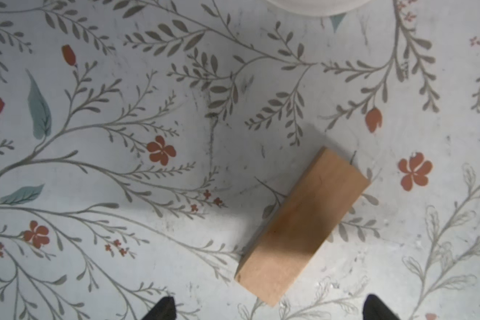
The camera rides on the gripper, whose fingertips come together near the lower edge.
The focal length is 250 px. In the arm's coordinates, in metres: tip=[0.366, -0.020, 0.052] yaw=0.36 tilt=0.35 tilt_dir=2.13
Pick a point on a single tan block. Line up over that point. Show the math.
Single tan block: pixel (304, 226)
Spot straight below the gripper: (270, 273)
Gap right in the image: about 0.016 m
Gap up in the image: about 0.022 m
Image right, in the arm's axes = (cos(yaw), sin(yaw)) = (cos(0.36), sin(0.36)) = (0.936, 0.352)
Image up, in the arm's axes = (-sin(yaw), cos(yaw)) = (-0.352, 0.936)
Move = gap right * image right + gap up * image up = 0.016 * (0.936, 0.352) + 0.022 * (-0.352, 0.936) = (0.007, 0.026) m
New position = tip + move = (0.366, -0.020) + (0.007, 0.026) = (0.373, 0.006) m
Distance to move = sqrt(0.007^2 + 0.026^2) = 0.027 m
Lined up to begin with (within 0.02 m)? 0.027 >= 0.02, so no
